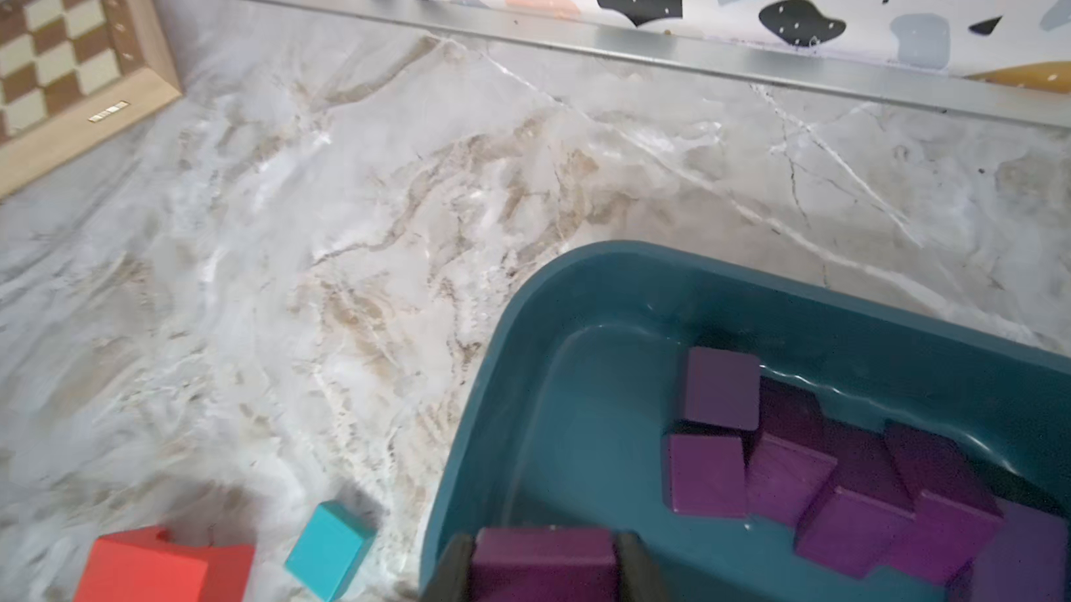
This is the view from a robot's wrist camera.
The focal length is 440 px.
Do you know how wide the blue cube seen at (333,544) is? Answer in cm. 3.1 centimeters
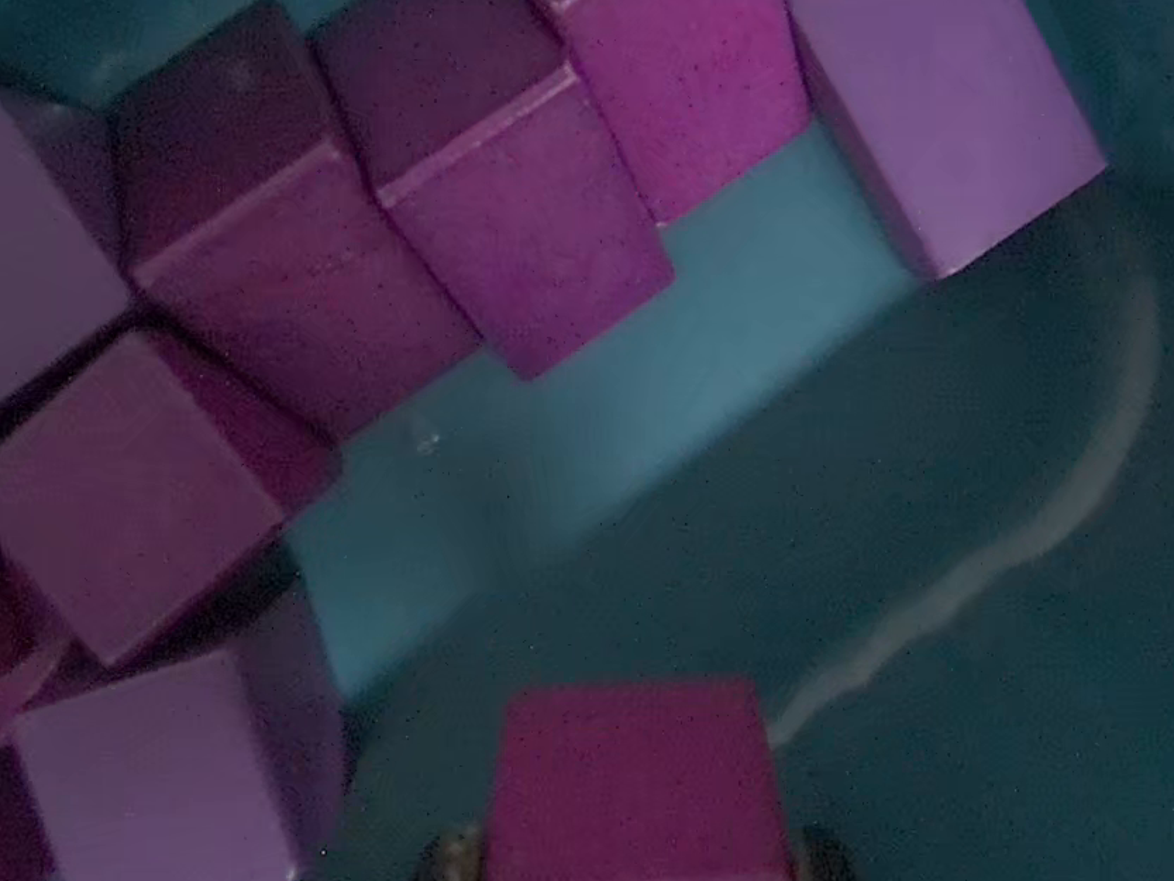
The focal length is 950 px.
Do you know how wide the purple bar seen at (275,260) is? Answer in cm. 2.8 centimeters
